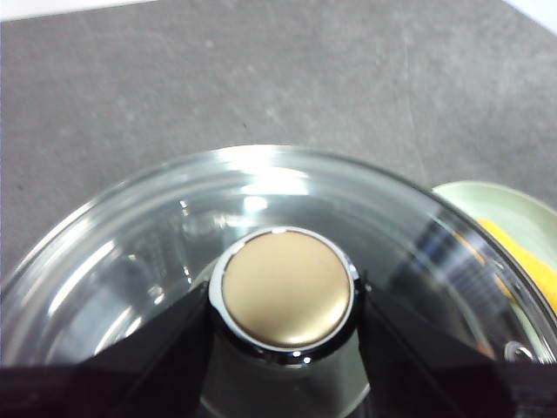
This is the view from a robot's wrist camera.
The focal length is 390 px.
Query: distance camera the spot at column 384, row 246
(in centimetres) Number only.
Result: 22.2
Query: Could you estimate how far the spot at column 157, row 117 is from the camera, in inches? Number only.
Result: 17.2
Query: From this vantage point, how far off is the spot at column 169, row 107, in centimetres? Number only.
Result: 44.9
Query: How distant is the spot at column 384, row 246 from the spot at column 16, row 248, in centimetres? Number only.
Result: 29.6
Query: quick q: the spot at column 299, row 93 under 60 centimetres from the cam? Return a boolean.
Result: true
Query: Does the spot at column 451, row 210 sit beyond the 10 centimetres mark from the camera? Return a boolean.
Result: true
